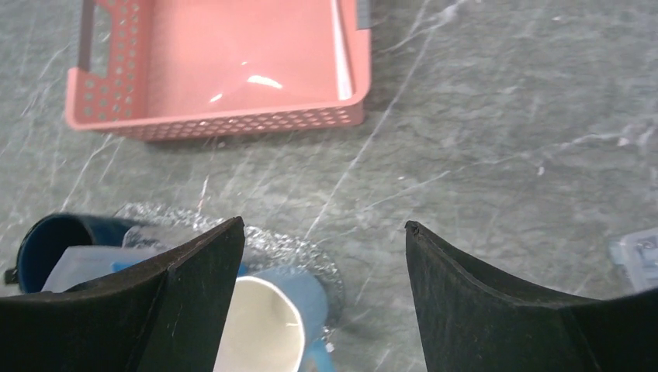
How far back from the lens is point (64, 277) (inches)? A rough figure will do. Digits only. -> 8
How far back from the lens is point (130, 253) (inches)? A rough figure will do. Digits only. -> 10
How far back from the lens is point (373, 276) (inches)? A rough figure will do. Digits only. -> 13
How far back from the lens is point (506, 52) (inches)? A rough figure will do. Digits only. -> 13
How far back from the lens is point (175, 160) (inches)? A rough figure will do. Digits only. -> 15
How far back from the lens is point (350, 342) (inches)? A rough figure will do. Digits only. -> 13
